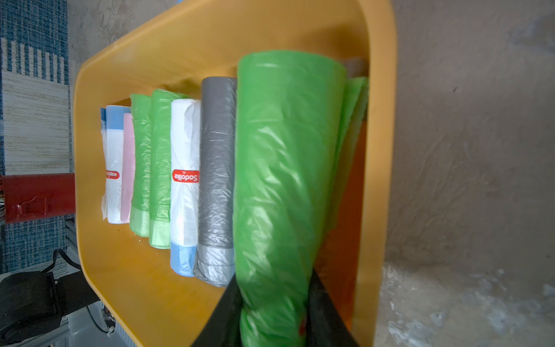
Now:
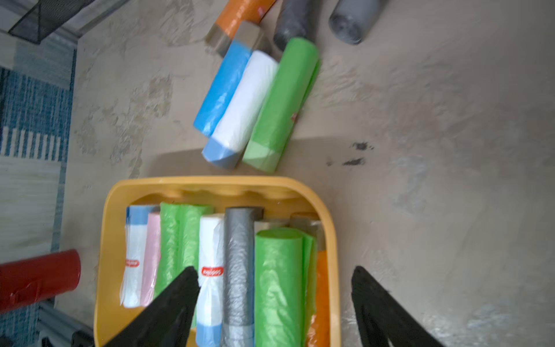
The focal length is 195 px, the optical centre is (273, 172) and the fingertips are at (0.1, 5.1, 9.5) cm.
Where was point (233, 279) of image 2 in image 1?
[208, 183]
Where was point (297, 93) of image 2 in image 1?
out of view
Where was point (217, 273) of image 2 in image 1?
[191, 179]
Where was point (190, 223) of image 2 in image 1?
[161, 115]
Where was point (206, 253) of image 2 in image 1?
[177, 150]
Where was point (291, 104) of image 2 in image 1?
out of view
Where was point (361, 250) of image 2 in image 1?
[426, 144]
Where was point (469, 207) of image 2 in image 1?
out of view
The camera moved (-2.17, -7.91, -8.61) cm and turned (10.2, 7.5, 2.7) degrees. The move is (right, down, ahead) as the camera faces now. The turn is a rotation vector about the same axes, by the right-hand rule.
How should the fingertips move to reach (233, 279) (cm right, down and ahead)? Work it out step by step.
In image 1: (208, 183)
Lens distortion: small
Corrected for the turn = (208, 183) rotated by (-10.2, -7.5, -2.7) degrees = (177, 224)
Parallax in x = 177 - 233 = -56 px
Pixels from centre = 177 - 273 = -96 px
Depth = (focal length · move right - pixels from centre · move ahead) / parallax = (195 · (-2.17) - (-96) · (-8.61)) / (-56) = (-423.15 - 826.56) / (-56) = -1249.71 / (-56) = 22.3 cm
Right of the camera ≈ -4.7 cm
Down from the camera ≈ 11.5 cm
From the fingertips = (right, down, depth) - fingertips = (-4.7, 11.5, 22.3) - (0.1, 5.1, 9.5) = (-4.8, 6.4, 12.8) cm
Between the fingers? no
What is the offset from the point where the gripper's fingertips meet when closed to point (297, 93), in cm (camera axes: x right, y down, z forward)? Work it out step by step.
In image 1: out of view, so can't triangulate
Depth by eye ≈ 23.5 cm
Right of the camera ≈ 2.9 cm
Down from the camera ≈ -8.9 cm
From the fingertips = (right, down, depth) - fingertips = (2.9, -8.9, 23.5) - (0.1, 5.1, 9.5) = (2.8, -14.0, 14.0) cm
Between the fingers? no
